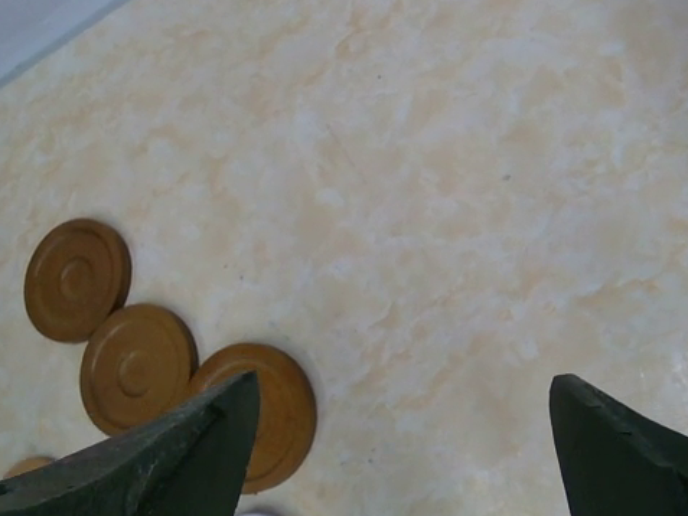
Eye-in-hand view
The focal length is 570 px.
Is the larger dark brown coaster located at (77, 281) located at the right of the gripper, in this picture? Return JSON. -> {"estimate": false}
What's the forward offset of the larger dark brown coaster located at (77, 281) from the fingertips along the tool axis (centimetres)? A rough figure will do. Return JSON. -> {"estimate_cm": 24}
